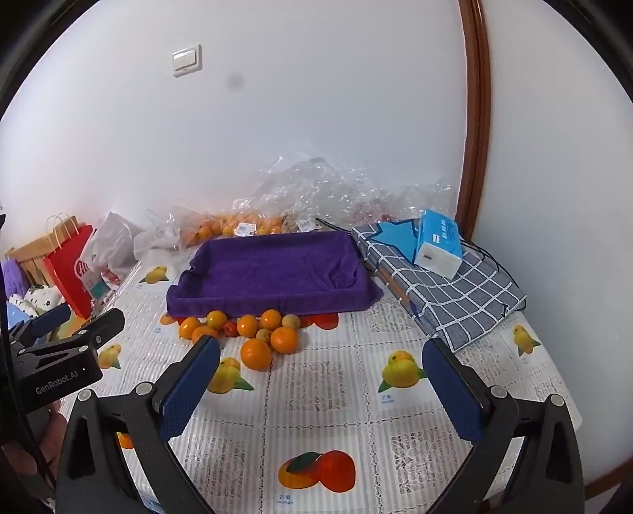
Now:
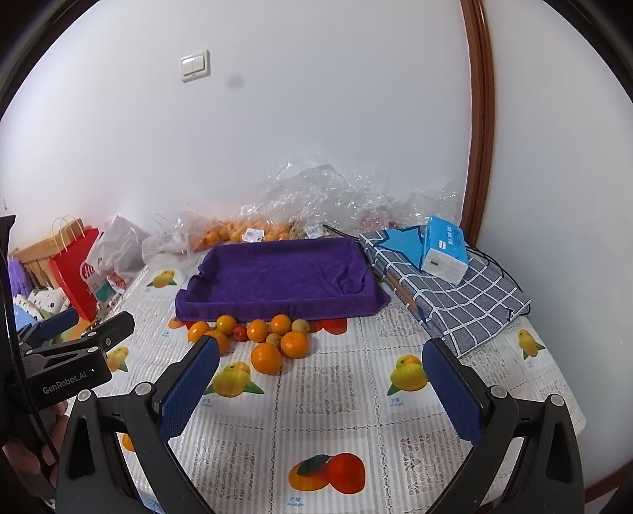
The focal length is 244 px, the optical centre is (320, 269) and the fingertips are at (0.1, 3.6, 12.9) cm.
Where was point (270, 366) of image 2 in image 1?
[260, 362]
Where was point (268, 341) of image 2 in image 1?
[258, 336]
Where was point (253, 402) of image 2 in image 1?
[243, 399]
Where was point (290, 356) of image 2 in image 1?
[280, 352]
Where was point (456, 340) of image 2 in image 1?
[449, 336]
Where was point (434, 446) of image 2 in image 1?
[426, 444]
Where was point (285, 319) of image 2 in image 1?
[276, 314]
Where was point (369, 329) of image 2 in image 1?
[361, 324]
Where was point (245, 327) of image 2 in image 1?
[236, 323]
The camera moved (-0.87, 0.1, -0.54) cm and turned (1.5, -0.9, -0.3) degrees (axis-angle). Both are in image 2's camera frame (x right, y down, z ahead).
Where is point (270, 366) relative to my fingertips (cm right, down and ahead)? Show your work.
In image 1: (260, 362)
Lens distortion: small
Corrected for the turn = (260, 362) rotated by (-1.5, 0.9, 0.3) degrees = (263, 369)
Shift in x = 263 − 270 = -7 px, too small to triangulate
Estimated depth ≈ 29.9 cm
Right of the camera ≈ -6.6 cm
Down from the camera ≈ 12.8 cm
Offset = (right, down, depth) − fingertips = (-6.6, 12.8, 29.9) − (0.1, 3.6, 12.9) = (-6.7, 9.2, 17.0) cm
Would the fingertips close on that exact spot? no
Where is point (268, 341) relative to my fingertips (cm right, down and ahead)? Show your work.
In image 1: (258, 336)
Lens distortion: small
Corrected for the turn = (258, 336) rotated by (-1.5, 0.9, 0.3) degrees = (261, 342)
Shift in x = 261 − 268 = -7 px, too small to triangulate
Estimated depth ≈ 34.3 cm
Right of the camera ≈ -7.8 cm
Down from the camera ≈ 10.6 cm
Offset = (right, down, depth) − fingertips = (-7.8, 10.6, 34.3) − (0.1, 3.6, 12.9) = (-7.9, 7.0, 21.4) cm
Would the fingertips close on that exact spot? no
